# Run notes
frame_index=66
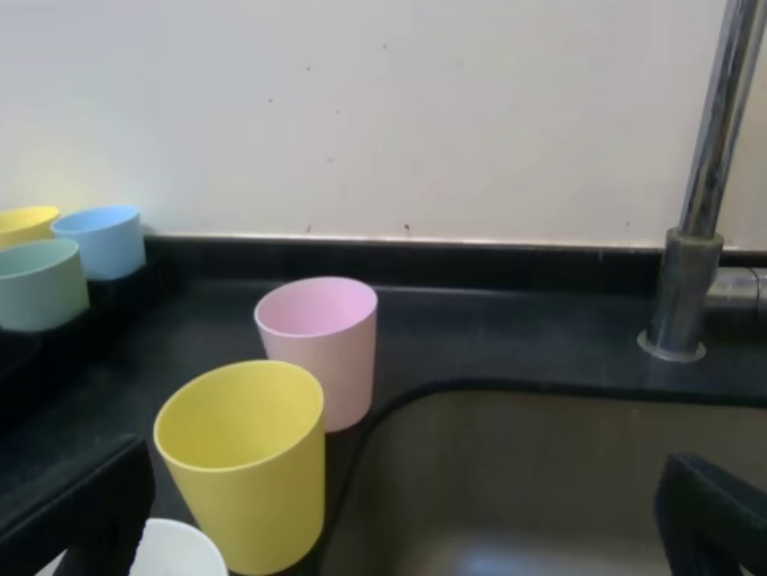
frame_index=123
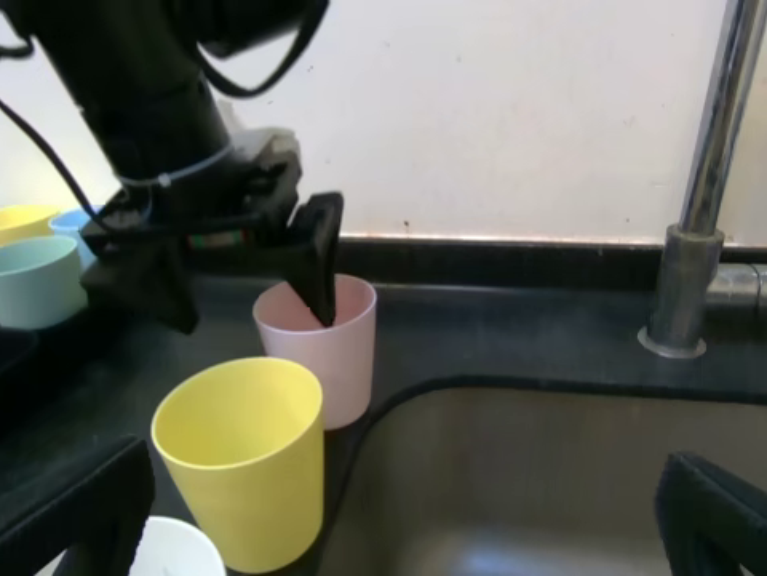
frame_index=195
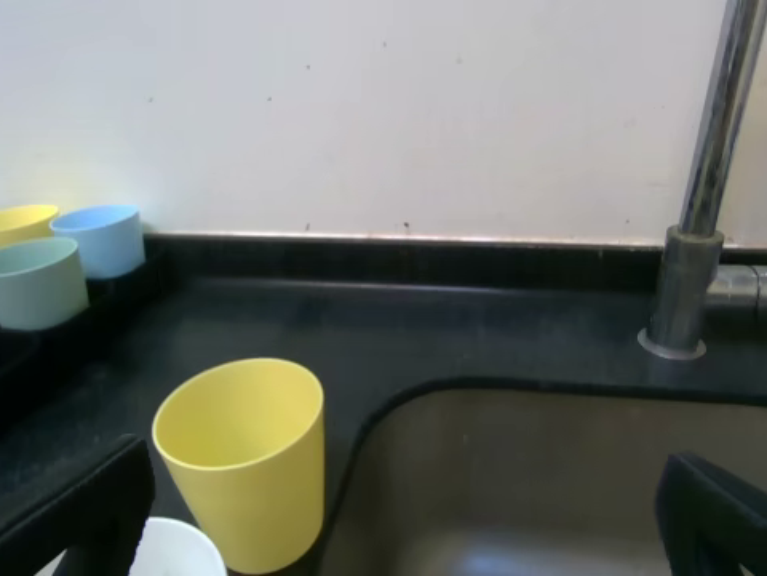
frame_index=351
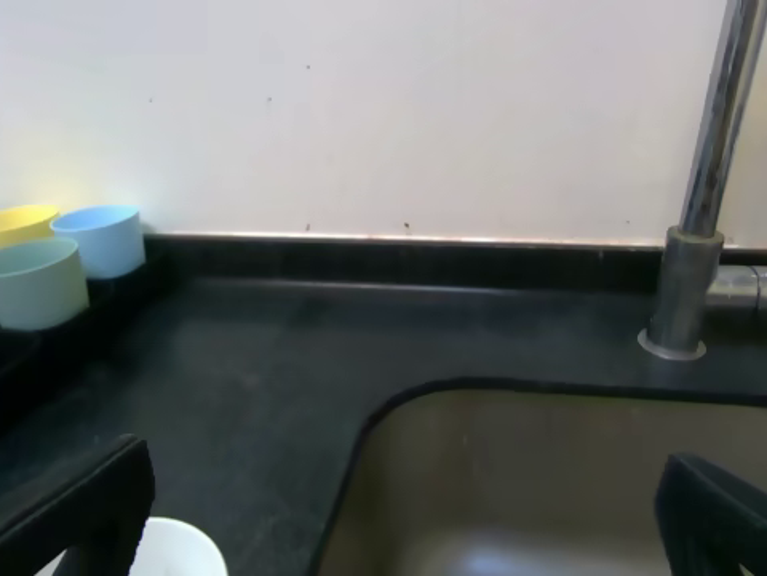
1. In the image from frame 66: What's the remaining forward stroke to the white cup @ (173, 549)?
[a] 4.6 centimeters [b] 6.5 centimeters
a
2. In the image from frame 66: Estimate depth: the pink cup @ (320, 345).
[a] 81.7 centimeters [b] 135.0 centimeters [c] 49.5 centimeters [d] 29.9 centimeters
d
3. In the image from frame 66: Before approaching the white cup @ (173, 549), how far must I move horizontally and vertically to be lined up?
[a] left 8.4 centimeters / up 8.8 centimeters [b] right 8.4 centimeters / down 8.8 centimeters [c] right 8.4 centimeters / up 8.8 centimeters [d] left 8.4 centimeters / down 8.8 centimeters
d
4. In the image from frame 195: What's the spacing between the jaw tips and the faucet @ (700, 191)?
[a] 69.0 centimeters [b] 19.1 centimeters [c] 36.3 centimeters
c
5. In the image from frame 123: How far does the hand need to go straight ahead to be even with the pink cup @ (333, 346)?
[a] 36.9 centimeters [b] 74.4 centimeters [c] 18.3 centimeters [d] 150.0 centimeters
c
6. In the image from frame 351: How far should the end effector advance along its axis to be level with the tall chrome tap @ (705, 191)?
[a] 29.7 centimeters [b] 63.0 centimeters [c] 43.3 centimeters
a
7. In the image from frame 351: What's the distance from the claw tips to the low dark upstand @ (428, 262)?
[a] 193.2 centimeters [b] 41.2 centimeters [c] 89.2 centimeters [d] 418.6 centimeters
b
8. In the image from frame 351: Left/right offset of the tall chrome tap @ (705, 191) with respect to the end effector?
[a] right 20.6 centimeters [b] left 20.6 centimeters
a
